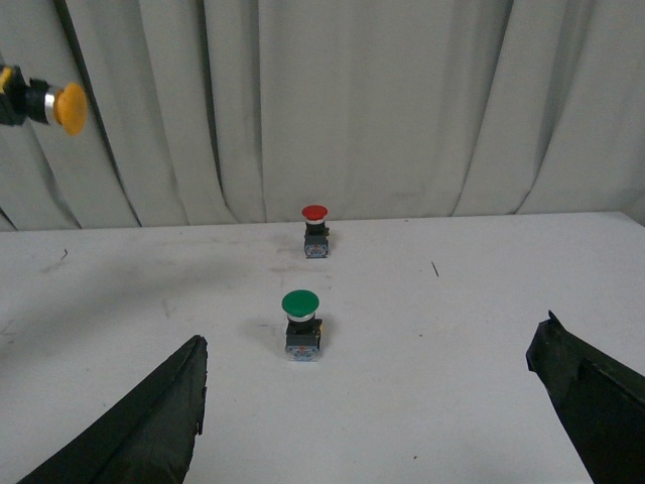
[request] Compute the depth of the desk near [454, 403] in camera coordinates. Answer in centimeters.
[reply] ~39.1 cm.
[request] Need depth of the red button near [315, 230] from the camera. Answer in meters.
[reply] ~0.596 m.
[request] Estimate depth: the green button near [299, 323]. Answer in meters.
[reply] ~0.415 m.
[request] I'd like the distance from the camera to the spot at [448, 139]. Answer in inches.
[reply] ~24.9 in.
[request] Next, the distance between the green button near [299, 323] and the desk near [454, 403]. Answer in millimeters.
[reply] ~171 mm.
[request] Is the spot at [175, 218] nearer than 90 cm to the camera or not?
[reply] Yes.
